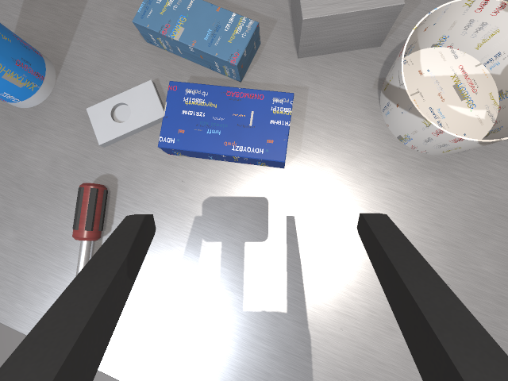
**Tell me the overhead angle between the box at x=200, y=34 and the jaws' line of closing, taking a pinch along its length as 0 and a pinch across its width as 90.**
26°.

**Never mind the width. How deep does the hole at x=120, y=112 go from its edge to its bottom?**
5 mm.

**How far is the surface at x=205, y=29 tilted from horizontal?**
0°.

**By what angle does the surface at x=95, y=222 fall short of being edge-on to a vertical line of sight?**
22°.

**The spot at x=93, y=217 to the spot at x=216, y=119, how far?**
155 mm.

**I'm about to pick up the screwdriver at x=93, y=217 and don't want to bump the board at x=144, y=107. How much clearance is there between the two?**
43 mm.

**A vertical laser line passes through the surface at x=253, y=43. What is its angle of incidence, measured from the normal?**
89°.

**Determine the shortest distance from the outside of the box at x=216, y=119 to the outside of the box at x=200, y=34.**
20 mm.

